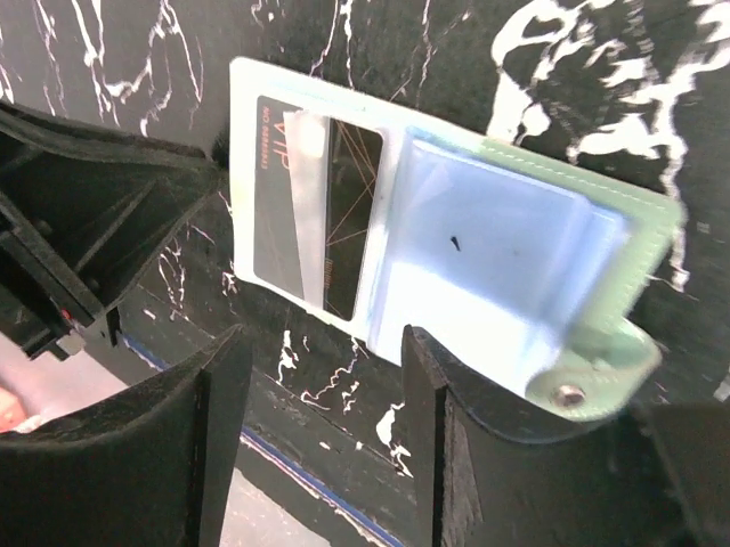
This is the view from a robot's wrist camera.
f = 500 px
- Let me know the depth of the pale blue sleeves at [487, 256].
- Roughly 16.4 centimeters from the viewpoint.
- Please estimate how far the credit card at [305, 217] lies from the pale blue sleeves at [487, 256].
- It comes to 7.5 centimeters.
- Quick check: how far is the spot at [584, 82] from the spot at [600, 34]?
- Just about 1.2 centimeters.
- how far is the spot at [193, 166] from the spot at [228, 307] in real life
- About 9.5 centimeters, straight-line.
- Camera distance of the spot at [584, 82]?
- The camera is 13.5 centimeters from the spot at [584, 82].
- Where along the depth axis is the spot at [600, 34], counting from the camera?
- About 12.8 centimeters from the camera.
